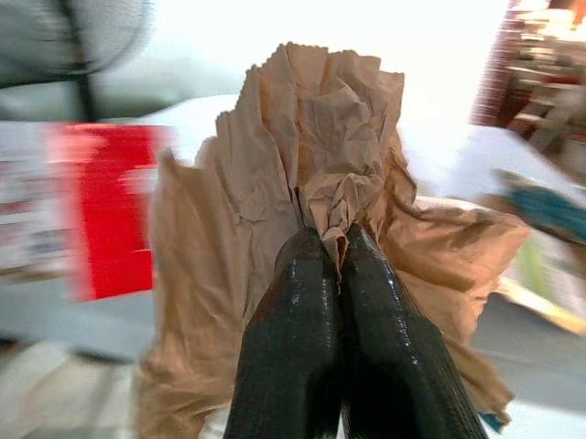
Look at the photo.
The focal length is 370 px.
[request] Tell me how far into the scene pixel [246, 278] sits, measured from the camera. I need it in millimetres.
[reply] 116
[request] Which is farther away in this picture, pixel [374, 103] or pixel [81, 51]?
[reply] pixel [81, 51]
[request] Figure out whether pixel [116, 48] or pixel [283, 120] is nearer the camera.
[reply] pixel [283, 120]
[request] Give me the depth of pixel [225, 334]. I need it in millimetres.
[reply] 115
